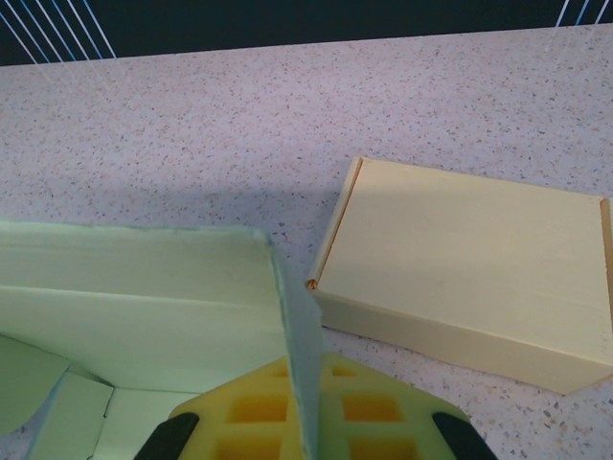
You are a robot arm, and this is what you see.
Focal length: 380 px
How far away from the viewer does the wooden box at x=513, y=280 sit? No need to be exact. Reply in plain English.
The wooden box at x=513, y=280 is at a depth of 190 millimetres.

